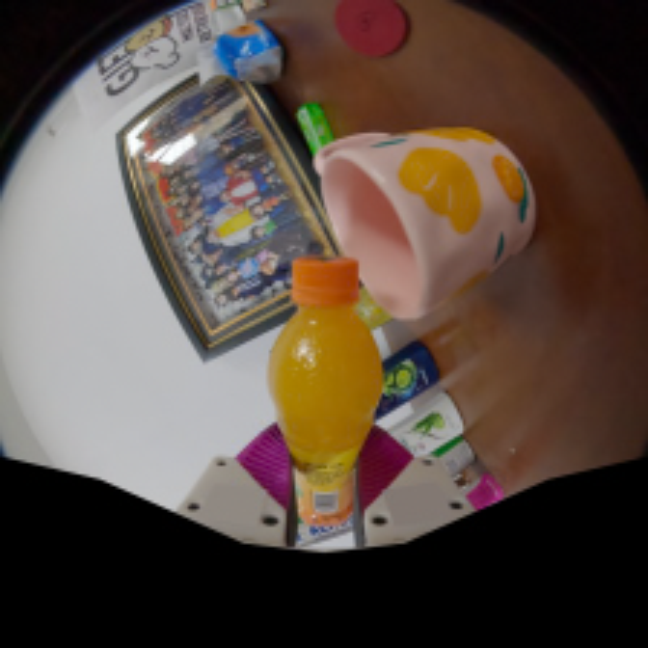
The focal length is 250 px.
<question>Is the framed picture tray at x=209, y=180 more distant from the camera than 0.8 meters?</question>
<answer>no</answer>
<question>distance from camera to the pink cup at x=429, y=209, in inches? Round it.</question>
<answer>about 3 inches</answer>
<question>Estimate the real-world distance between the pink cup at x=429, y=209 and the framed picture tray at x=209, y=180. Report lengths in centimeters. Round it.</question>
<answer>about 44 centimeters</answer>
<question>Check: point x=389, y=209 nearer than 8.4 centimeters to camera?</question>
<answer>no</answer>
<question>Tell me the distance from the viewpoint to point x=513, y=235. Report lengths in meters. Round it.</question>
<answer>about 0.10 meters</answer>
